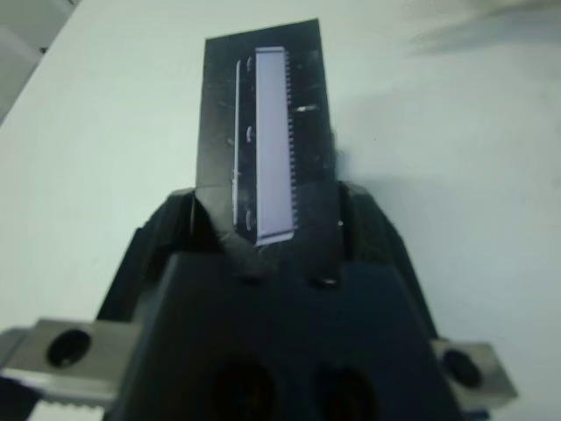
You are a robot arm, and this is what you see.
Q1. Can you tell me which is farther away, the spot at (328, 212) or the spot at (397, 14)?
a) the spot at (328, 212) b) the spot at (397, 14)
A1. b

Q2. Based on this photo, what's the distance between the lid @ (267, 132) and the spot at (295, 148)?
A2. 0.014 metres

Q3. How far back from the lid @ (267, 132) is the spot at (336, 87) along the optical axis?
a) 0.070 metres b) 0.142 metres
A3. b

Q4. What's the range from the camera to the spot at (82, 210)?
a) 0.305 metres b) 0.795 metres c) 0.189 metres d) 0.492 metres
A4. a

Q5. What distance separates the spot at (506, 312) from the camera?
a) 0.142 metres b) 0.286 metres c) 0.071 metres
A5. a

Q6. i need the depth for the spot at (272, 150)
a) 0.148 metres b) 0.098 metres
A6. b

